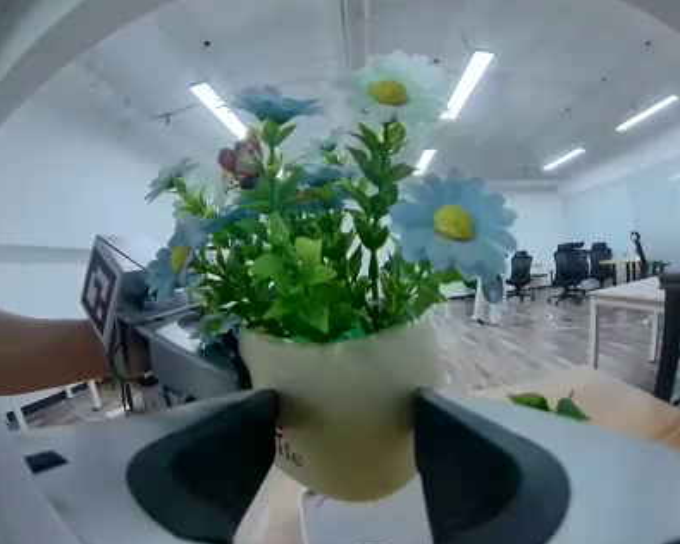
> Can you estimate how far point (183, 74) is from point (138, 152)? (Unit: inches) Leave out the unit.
51.4
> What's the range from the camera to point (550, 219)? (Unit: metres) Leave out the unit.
4.727
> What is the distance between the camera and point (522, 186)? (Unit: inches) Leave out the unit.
191.2
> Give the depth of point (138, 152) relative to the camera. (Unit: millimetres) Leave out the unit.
2764
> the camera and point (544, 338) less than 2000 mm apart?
no
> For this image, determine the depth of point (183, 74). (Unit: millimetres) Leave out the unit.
2106
